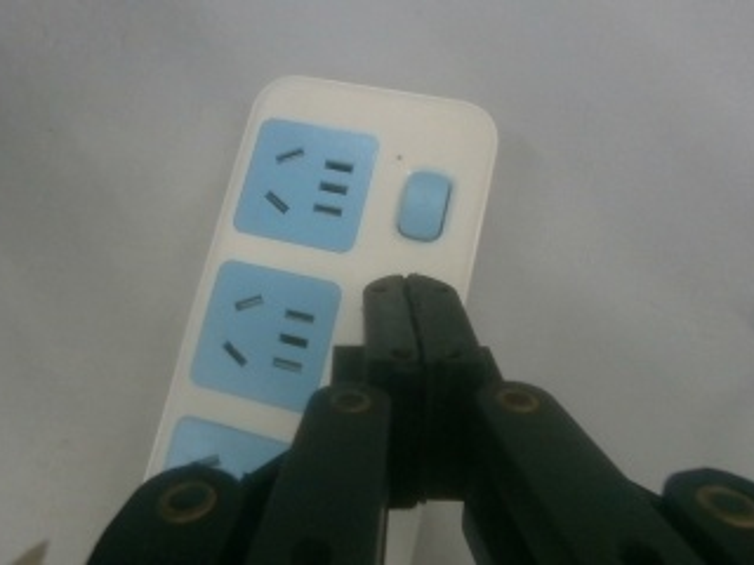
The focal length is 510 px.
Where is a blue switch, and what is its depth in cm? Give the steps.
Position in the image: (427, 184)
Opposite edges: (416, 238), (431, 173)
Span in the image = √((431 − 416)² + (238 − 173)²) = 67 px
True span ≈ 1.7 cm
Depth = focal length × true span ÷ span in the image = 510 × 1.7 ÷ 67 = 12.9 cm
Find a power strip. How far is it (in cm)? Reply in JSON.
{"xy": [359, 194], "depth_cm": 13.5}
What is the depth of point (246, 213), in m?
0.140
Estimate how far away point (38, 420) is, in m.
0.163
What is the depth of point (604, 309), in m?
0.159
